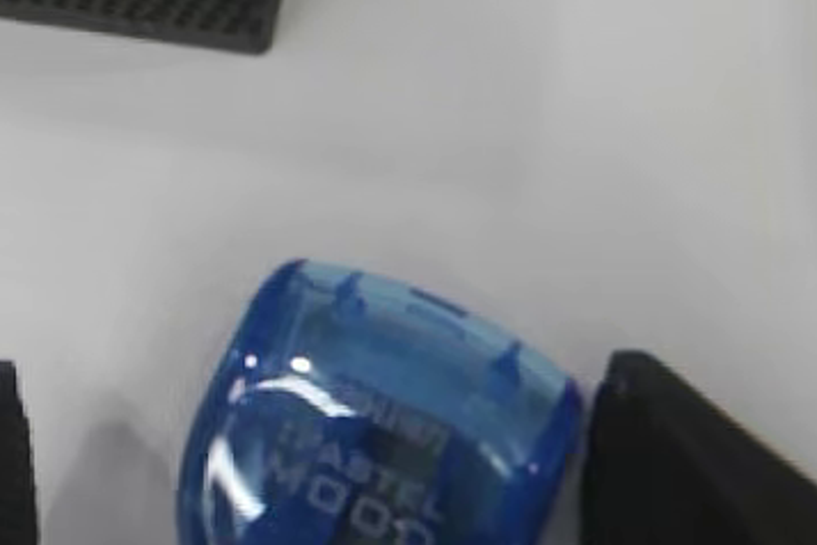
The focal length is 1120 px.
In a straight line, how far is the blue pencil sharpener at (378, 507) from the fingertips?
approximately 0.016 meters
